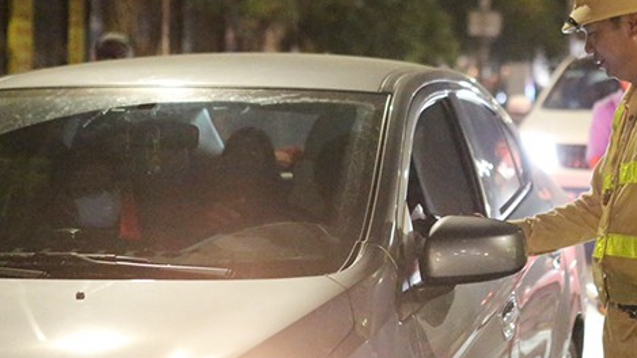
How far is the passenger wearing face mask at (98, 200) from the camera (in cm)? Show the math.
Edge pixels: (98, 150), (98, 230)
Real size ~ 23.6 cm
Apparent size = 230 - 150 = 80 px
Focal length ~ 1500 px
Depth = focal length * real size / apparent size = 1500 * 23.6 / 80 = 442.5 cm
